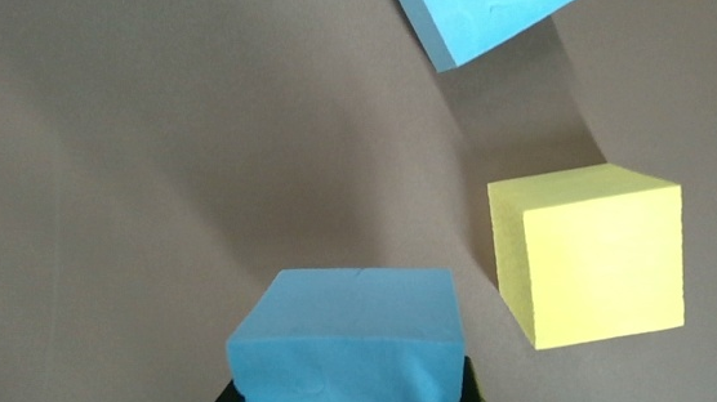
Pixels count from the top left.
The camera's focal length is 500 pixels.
A hand sweeping in sideways from the right side of the frame would come level with which one first, the light blue block at [347, 357] or the yellow block at [587, 239]?
Answer:
the yellow block
After spinning the image a half circle, would the yellow block at [587, 239] lie right or left of centre?
Answer:
left
If this picture were rotated 90 degrees clockwise, which of the light blue block at [347, 357] or the yellow block at [587, 239] would be further left?
Answer:
the light blue block
